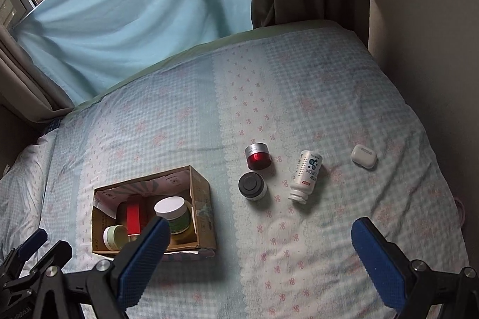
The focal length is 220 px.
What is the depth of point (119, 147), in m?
0.617
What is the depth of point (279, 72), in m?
0.607
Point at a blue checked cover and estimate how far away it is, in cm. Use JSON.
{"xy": [329, 94], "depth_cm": 53.8}
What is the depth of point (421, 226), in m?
0.346
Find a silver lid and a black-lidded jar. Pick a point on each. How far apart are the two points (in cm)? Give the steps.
Silver lid: at (256, 148), depth: about 46.5 cm
Black-lidded jar: at (253, 187), depth: about 43.1 cm
Gap in the image plane: about 8.0 cm
Depth gap = 46.5 - 43.1 = 3.4 cm
Straight-line distance = sqrt(gap in the image plane^2 + depth gap^2) = sqrt(8.0^2 + 3.4^2) = 8.7 cm
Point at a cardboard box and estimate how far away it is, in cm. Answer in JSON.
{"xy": [203, 195], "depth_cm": 43.9}
